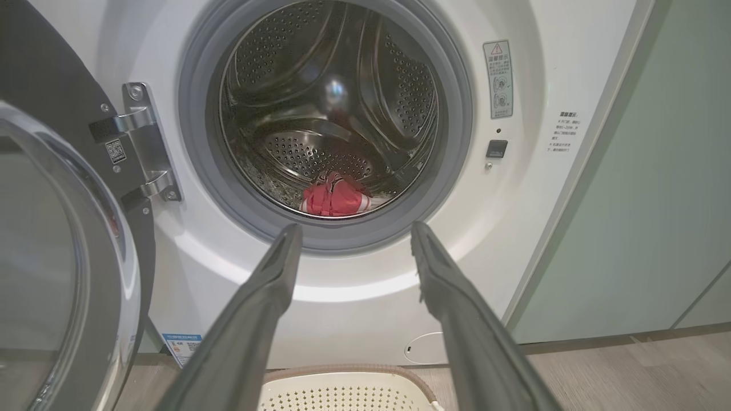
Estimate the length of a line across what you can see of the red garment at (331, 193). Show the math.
True size ≈ 11.4 cm
Edges: (303, 193), (364, 193)
Size in the image = 364 - 303 = 61 px
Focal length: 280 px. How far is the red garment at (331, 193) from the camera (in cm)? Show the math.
Distance = focal length * true size / size in the image = 280 * 11.4 / 61 = 52.3 cm
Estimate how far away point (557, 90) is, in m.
0.289
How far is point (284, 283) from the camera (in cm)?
8.5
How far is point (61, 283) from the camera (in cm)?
22.3
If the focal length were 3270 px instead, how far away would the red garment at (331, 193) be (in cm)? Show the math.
Distance = focal length * true size / size in the image = 3270 * 11.4 / 61 = 611.1 cm
